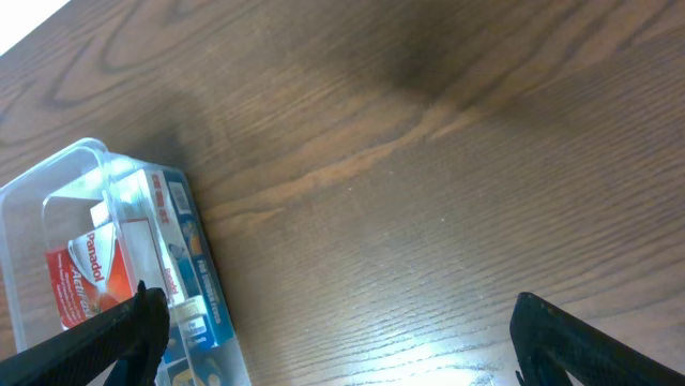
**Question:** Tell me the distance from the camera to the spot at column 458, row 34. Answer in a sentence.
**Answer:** Looking through the camera, the spot at column 458, row 34 is about 27.6 cm away.

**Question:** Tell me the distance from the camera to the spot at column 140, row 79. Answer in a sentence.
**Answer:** Looking through the camera, the spot at column 140, row 79 is about 37.6 cm away.

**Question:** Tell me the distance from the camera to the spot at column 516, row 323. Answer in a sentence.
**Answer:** Looking through the camera, the spot at column 516, row 323 is about 9.3 cm away.

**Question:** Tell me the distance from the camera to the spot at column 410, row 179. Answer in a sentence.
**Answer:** Looking through the camera, the spot at column 410, row 179 is about 28.3 cm away.

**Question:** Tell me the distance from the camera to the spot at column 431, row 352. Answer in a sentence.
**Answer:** Looking through the camera, the spot at column 431, row 352 is about 27.2 cm away.

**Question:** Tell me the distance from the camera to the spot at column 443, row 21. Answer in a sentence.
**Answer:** Looking through the camera, the spot at column 443, row 21 is about 28.0 cm away.

